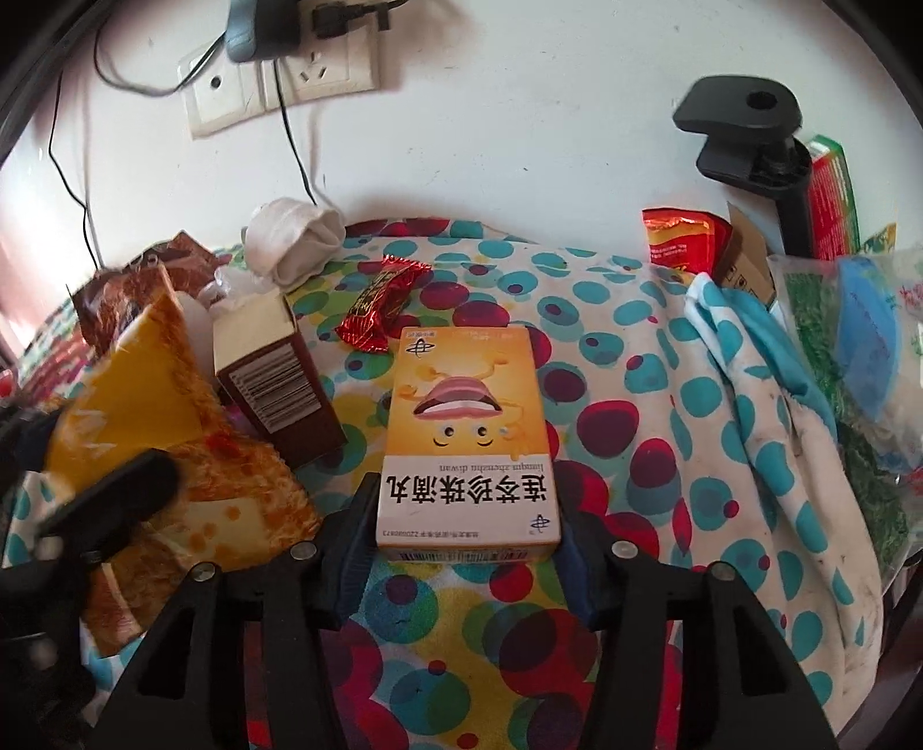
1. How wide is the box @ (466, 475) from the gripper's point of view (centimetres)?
5.0 cm or so.
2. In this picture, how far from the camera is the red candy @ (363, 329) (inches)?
Around 6.6 in.
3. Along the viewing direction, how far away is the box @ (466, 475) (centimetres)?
Roughly 10.0 cm.
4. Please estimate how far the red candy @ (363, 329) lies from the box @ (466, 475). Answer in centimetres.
Somewhere around 9.9 cm.
